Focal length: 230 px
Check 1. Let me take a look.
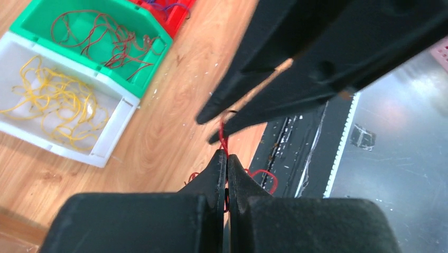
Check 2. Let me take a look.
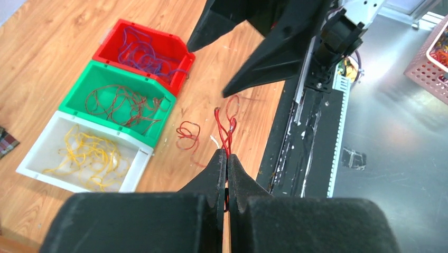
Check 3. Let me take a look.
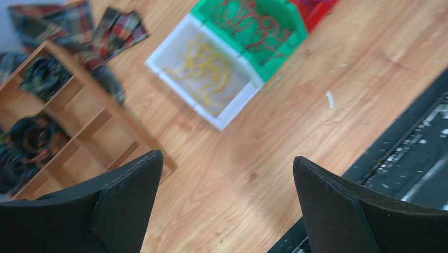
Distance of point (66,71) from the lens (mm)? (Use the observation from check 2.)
529 mm
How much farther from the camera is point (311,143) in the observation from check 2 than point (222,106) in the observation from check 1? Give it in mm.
391 mm
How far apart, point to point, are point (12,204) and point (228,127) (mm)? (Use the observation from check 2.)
440 mm
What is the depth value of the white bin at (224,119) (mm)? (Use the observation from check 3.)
419 mm
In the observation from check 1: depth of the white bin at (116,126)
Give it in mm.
346 mm
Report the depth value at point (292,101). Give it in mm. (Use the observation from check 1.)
112 mm
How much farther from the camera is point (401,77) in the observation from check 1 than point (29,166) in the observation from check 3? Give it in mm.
117 mm
